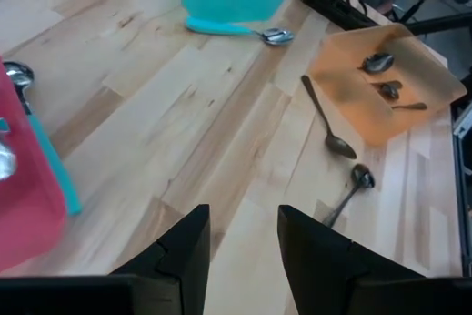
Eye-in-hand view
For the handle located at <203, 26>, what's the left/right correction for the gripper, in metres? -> 0.033 metres left or so.
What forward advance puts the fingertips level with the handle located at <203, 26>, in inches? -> Roughly 15.5 inches.
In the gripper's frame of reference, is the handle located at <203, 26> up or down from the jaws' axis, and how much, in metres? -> Move the gripper 0.103 metres up.
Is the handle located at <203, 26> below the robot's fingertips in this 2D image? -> No.
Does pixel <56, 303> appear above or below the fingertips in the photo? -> Pixel <56, 303> appears below the fingertips in the photo.
